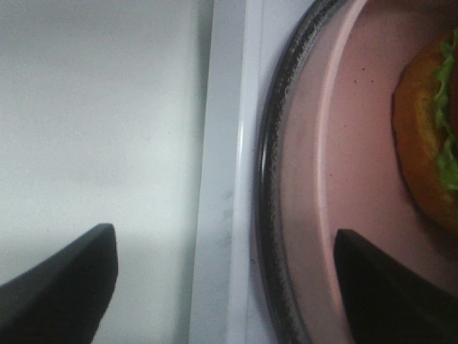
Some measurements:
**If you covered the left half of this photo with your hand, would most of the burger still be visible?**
Yes.

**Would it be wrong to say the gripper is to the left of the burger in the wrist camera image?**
No.

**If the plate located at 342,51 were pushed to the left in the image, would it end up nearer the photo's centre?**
Yes.

